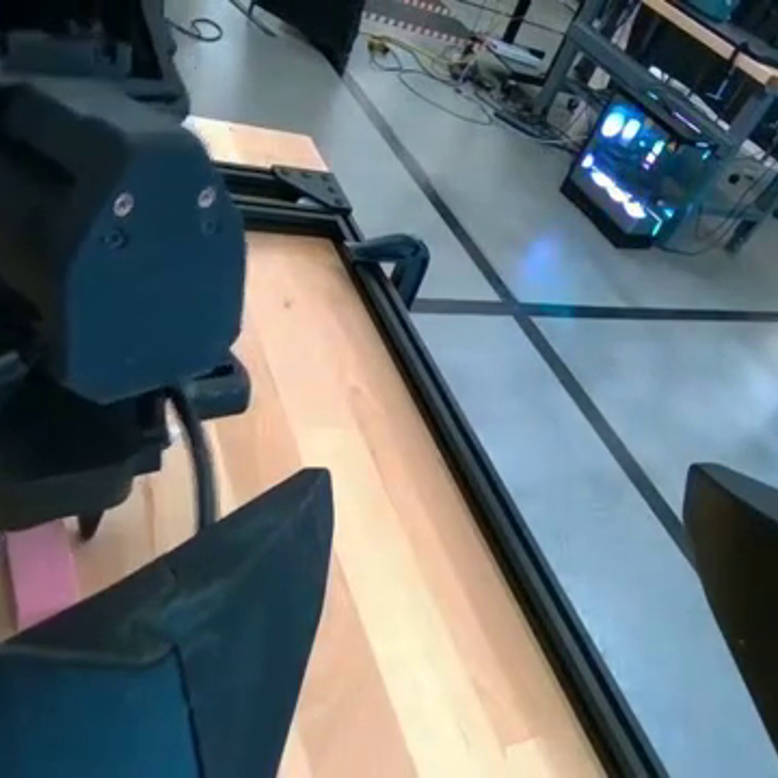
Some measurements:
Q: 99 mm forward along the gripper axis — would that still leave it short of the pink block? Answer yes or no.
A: yes
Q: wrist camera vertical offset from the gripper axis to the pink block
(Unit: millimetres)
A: Should be 136 mm down.
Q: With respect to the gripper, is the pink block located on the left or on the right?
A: Pretty sure it's left.
